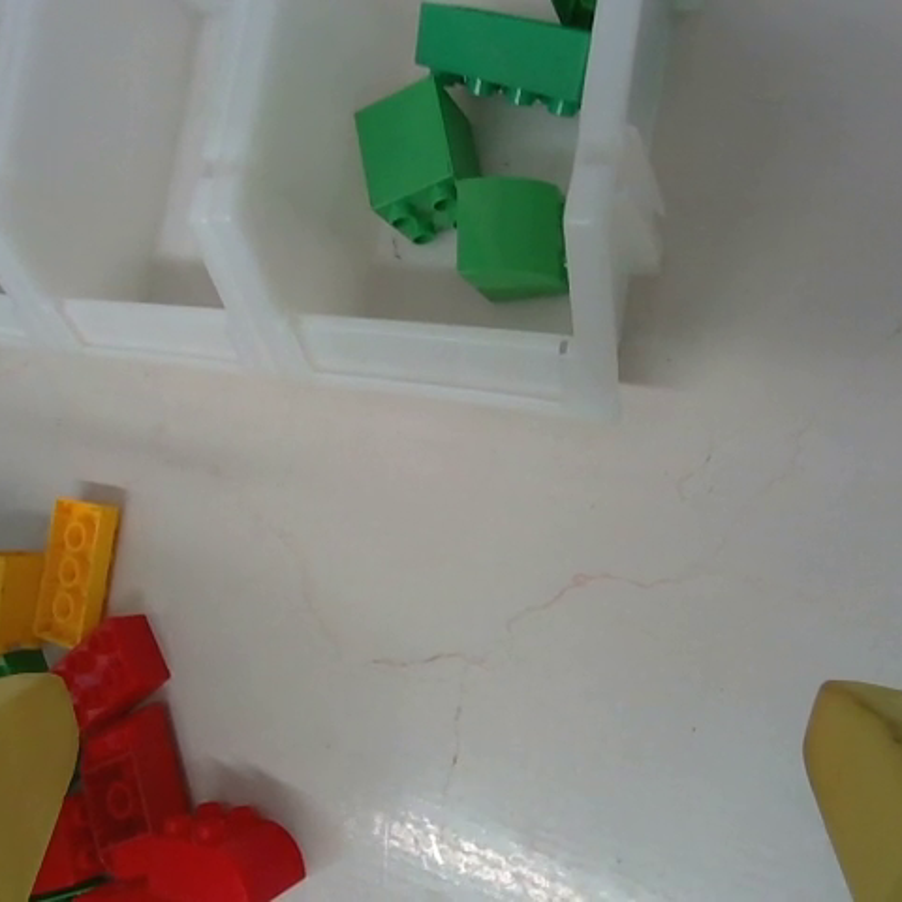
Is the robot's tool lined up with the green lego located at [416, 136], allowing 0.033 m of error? nope
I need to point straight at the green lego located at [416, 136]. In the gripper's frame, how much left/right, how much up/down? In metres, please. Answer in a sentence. The sideways and vertical offset from the gripper's axis to the green lego located at [416, 136] is 0.008 m to the left and 0.056 m up.
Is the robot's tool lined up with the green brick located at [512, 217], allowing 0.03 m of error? nope
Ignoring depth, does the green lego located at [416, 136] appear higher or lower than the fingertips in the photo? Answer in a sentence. The green lego located at [416, 136] is higher in the photo.
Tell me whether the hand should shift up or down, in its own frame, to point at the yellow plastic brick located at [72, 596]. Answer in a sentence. You'd move down.
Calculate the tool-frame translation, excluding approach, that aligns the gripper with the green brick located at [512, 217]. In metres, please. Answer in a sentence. You'd move 0.023 m to the right and 0.034 m up.
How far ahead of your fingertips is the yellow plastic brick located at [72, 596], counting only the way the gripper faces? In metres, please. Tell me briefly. Something like 0.193 m.
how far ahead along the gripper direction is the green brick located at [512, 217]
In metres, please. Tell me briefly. Something like 0.172 m.
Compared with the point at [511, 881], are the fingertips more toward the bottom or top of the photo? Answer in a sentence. The fingertips are closer to the top edge than the point at [511, 881].
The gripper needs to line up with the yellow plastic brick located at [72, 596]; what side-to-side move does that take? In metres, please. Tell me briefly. About 0.163 m to the left, I think.
